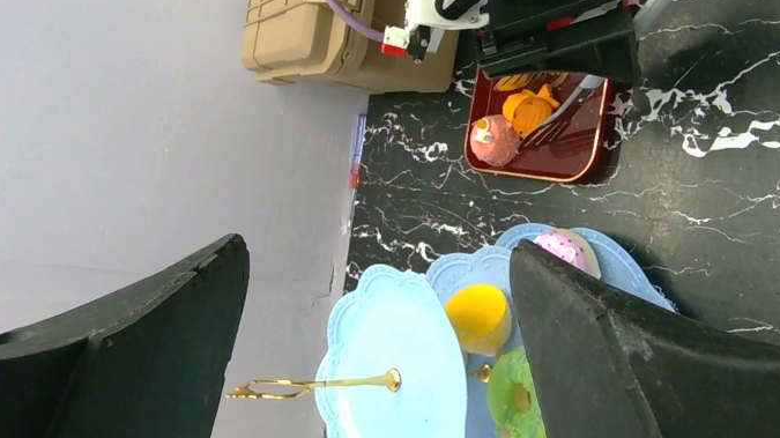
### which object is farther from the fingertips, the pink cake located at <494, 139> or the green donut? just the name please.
pink cake

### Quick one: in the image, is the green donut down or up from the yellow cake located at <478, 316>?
down

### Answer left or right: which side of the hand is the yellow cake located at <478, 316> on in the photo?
right

